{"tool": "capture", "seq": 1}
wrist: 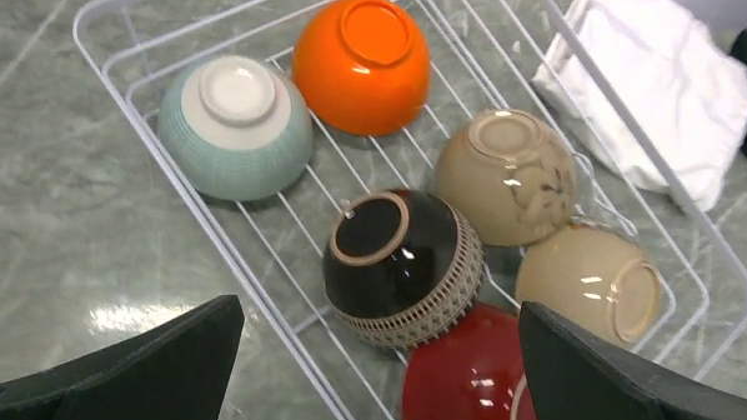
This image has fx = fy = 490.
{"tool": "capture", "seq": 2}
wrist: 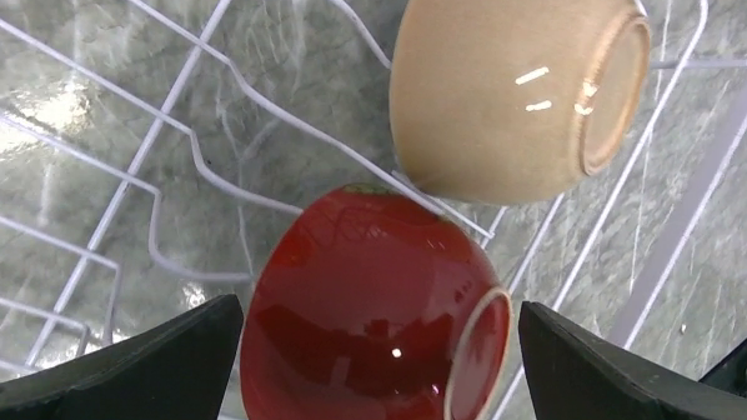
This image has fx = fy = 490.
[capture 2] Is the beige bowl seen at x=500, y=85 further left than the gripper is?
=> No.
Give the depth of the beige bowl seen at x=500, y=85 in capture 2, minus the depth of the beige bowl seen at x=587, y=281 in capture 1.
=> -17.3 cm.
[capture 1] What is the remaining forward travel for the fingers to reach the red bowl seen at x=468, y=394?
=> 3.7 cm.
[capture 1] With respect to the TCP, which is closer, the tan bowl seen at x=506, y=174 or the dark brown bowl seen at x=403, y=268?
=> The dark brown bowl.
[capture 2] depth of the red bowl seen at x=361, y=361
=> 15.0 cm.
